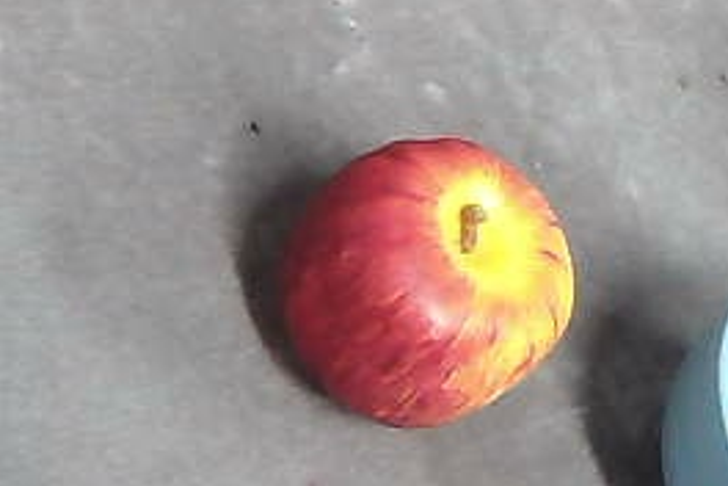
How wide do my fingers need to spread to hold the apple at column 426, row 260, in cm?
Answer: 7.6
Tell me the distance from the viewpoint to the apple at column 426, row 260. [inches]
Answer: 12.0
